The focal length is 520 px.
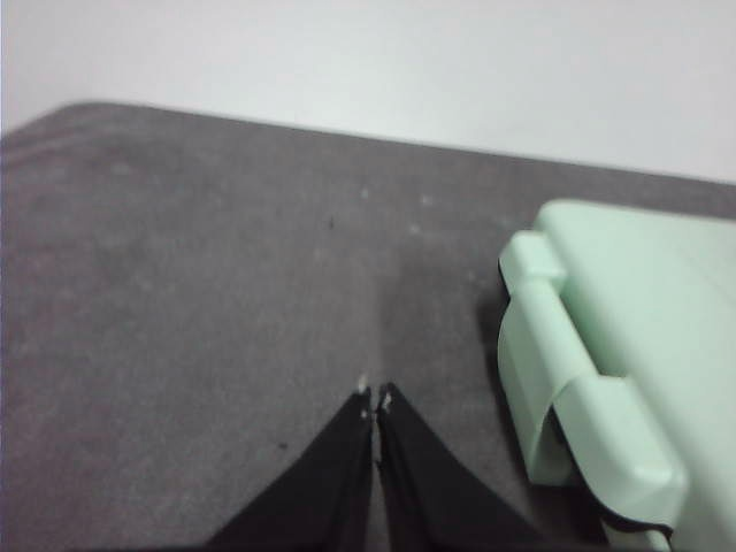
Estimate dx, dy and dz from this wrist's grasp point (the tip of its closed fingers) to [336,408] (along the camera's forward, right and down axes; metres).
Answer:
(0.157, -0.023, 0.041)

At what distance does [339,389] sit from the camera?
0.958 ft

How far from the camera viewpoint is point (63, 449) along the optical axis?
236 millimetres

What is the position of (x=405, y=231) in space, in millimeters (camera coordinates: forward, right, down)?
(469, 26, -41)

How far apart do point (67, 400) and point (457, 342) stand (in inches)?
8.76

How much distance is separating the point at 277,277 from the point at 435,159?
343 mm

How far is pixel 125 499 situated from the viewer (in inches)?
8.69

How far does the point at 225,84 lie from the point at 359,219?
0.325 meters

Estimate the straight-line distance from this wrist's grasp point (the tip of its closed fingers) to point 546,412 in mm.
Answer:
126

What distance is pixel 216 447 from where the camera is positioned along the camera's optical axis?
248 mm

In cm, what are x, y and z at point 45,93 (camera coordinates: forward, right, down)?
(67.6, -42.8, -23.6)

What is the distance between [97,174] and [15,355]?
25.4 cm

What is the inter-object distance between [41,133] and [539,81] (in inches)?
22.87

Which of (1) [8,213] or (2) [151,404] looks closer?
(2) [151,404]

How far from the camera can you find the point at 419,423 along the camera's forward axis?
0.318ft

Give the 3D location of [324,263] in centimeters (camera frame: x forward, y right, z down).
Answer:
(40.3, -4.0, -1.0)

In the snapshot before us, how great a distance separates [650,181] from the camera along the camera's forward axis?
69.6cm

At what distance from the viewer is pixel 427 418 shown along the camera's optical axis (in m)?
0.283

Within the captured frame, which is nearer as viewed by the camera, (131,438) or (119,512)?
(119,512)

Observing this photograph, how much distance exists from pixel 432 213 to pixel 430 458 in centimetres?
43.9

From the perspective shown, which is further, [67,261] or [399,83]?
[399,83]

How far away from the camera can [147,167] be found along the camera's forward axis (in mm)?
512

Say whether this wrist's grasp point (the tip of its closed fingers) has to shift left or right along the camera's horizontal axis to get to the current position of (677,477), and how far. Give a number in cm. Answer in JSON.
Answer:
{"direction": "right", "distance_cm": 9.5}

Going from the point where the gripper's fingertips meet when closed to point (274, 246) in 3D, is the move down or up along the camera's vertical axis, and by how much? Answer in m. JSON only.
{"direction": "up", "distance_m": 0.054}

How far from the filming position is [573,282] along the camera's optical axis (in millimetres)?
268

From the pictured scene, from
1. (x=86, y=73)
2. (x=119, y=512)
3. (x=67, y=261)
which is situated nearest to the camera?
(x=119, y=512)

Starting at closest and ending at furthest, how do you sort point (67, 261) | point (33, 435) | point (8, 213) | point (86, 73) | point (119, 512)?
point (119, 512) → point (33, 435) → point (67, 261) → point (8, 213) → point (86, 73)
